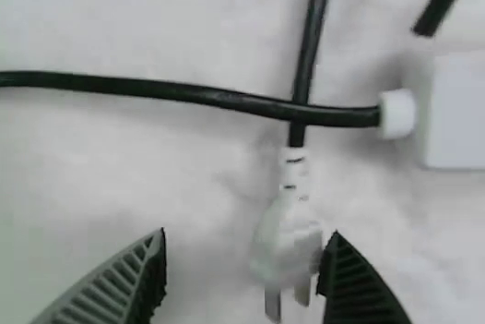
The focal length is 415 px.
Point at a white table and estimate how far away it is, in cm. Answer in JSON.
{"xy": [33, 186], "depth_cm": 15.9}
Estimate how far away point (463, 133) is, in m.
0.11
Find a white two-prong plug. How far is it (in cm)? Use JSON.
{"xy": [288, 246], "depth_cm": 12.9}
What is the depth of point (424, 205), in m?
0.14
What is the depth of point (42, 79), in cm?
13.5
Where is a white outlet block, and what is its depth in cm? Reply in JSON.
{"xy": [458, 112], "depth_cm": 10.7}
